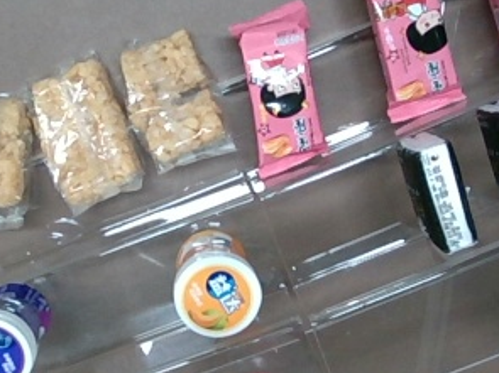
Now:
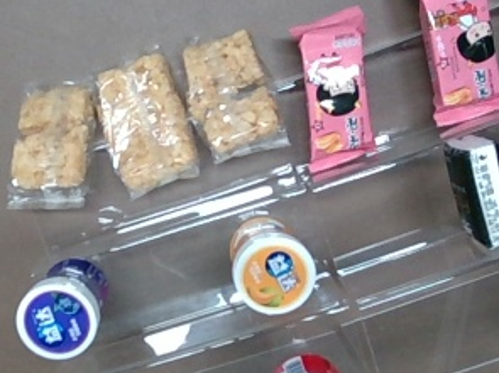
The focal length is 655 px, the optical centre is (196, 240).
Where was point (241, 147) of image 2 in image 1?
[184, 155]
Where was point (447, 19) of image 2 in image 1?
[394, 9]
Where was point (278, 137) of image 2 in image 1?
[223, 143]
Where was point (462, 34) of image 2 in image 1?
[411, 24]
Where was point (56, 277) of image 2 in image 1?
out of view
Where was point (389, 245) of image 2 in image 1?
[347, 250]
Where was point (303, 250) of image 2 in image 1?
[246, 269]
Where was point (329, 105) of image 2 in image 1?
[274, 107]
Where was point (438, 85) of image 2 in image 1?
[390, 79]
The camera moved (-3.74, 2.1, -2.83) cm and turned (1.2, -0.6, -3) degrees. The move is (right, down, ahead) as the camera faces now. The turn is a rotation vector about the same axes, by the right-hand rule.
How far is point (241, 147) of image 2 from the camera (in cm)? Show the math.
Match in image 1: (184, 155)
Lens distortion: small
Corrected for the turn = (184, 155) rotated by (-1.2, 0.6, 3) degrees = (195, 169)
Shift in x = 195 - 241 = -46 px
Pixels from centre = 195 - 196 = -1 px
Depth = (focal length * move right - pixels from centre * move ahead) / shift = (655 * (-3.74) - (-1) * (-2.83)) / (-46) = (-2449.7 - 2.83) / (-46) = -2452.53 / (-46) = 53.3 cm
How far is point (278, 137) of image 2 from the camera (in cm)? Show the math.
Match in image 1: (223, 143)
Lens distortion: small
Corrected for the turn = (223, 143) rotated by (-1.2, 0.6, 3) degrees = (234, 159)
Shift in x = 234 - 278 = -44 px
Pixels from centre = 234 - 196 = 38 px
Depth = (focal length * move right - pixels from centre * move ahead) / shift = (655 * (-3.74) - 38 * (-2.83)) / (-44) = (-2449.7 - (-107.54)) / (-44) = -2342.16 / (-44) = 53.2 cm
